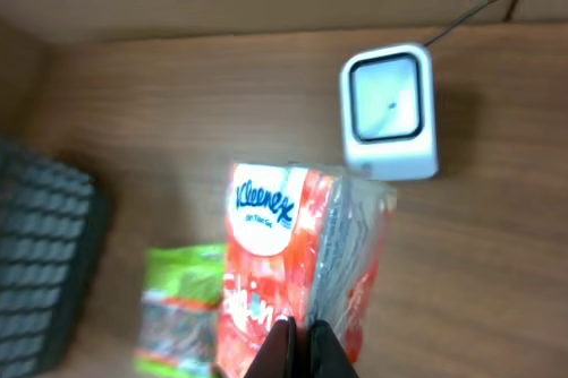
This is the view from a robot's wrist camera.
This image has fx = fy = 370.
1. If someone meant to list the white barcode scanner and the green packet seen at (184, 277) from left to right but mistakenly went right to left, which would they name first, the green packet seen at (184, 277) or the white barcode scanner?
the white barcode scanner
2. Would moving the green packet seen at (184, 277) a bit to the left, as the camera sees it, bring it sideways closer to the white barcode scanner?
no
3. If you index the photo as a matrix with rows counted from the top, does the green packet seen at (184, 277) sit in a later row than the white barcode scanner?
yes
